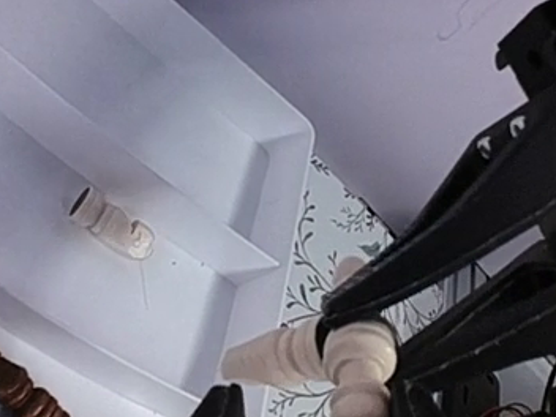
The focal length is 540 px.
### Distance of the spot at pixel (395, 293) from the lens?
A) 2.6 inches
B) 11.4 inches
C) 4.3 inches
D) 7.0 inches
C)

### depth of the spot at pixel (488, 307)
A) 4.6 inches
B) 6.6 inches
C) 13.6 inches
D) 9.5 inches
A)

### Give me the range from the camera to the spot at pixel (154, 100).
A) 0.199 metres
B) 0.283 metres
B)

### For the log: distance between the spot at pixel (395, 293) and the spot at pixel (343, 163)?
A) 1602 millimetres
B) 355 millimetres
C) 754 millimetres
B)

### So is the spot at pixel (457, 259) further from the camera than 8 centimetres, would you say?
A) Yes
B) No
A)

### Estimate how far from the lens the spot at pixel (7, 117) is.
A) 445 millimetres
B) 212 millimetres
B)

